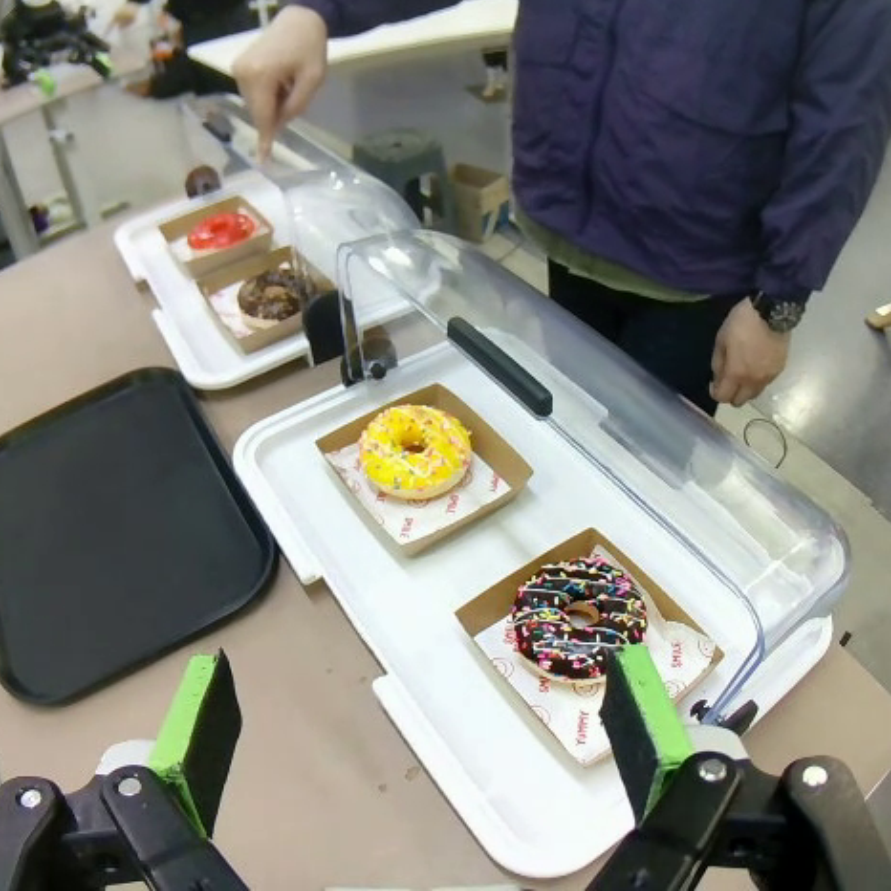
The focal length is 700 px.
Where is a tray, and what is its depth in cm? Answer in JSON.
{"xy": [121, 536], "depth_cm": 58.4}
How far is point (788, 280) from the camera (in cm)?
54.4
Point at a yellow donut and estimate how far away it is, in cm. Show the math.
Position in the image: (413, 450)
Edge pixels: (360, 452), (471, 452)
Size in the image = 471 − 360 = 111 px
True size ≈ 9.3 cm
Distance from the camera = focal length × true size ÷ size in the image = 700 × 9.3 ÷ 111 = 58.6 cm
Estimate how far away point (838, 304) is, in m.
1.967
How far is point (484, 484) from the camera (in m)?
0.580
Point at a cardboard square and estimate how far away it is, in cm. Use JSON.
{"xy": [490, 446], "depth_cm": 59.7}
